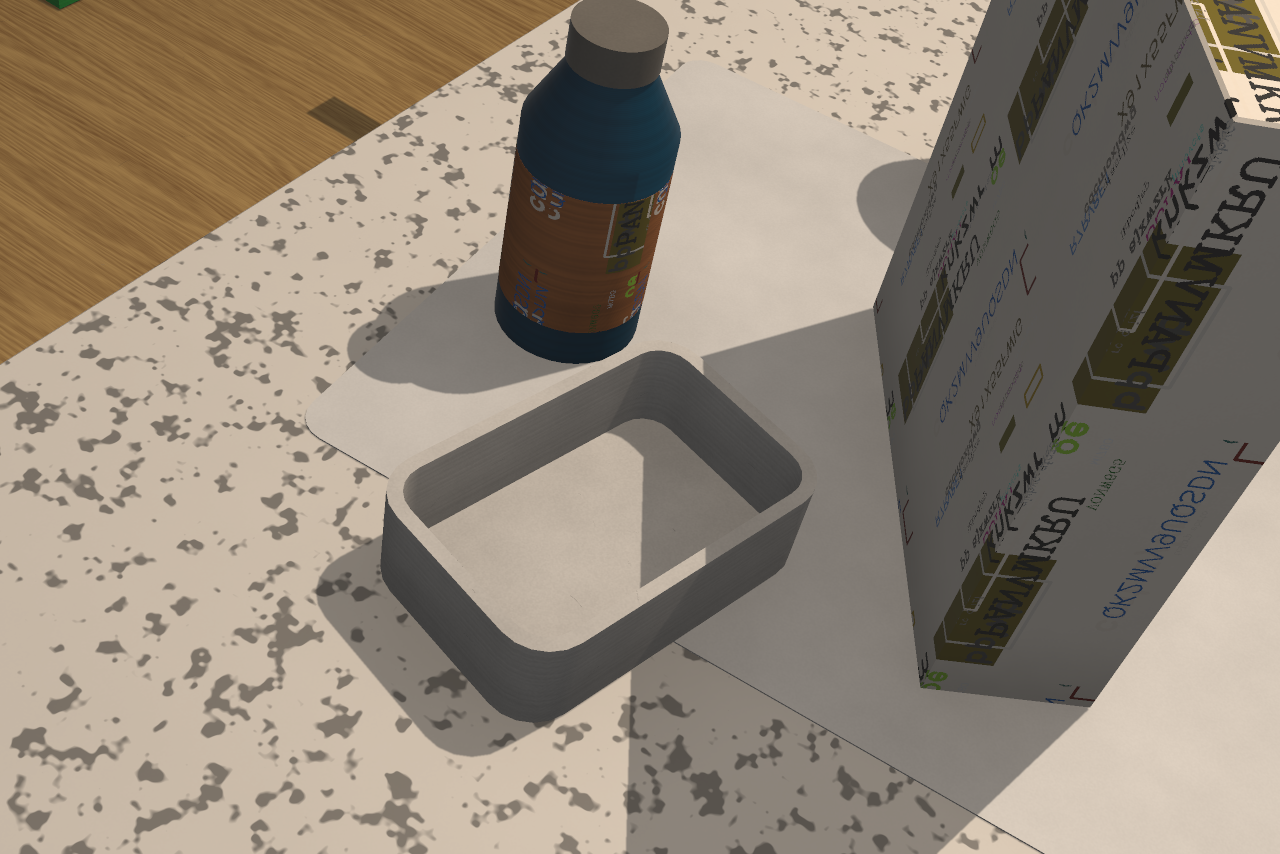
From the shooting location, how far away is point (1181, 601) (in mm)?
503

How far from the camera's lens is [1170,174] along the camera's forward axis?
335mm

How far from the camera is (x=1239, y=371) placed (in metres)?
0.361

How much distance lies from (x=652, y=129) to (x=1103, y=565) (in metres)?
0.186

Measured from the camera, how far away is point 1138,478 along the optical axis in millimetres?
389

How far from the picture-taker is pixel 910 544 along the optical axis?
0.490 meters

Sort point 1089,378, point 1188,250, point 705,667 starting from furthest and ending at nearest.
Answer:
point 705,667 → point 1089,378 → point 1188,250

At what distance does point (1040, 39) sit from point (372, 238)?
248 millimetres

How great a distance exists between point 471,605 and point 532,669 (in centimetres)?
2.4

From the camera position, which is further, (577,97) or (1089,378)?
(577,97)

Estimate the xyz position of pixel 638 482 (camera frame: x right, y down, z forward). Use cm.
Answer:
(0.0, 1.8, 49.4)

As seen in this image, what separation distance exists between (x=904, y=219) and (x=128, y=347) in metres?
0.304

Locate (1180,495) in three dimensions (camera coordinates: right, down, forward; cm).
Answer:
(13.9, 1.8, 39.4)

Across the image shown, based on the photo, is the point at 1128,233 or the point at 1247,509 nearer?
the point at 1128,233

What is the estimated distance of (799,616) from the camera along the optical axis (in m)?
0.472

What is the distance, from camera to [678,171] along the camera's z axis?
24.15 inches

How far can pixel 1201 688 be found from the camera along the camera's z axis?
0.480 meters
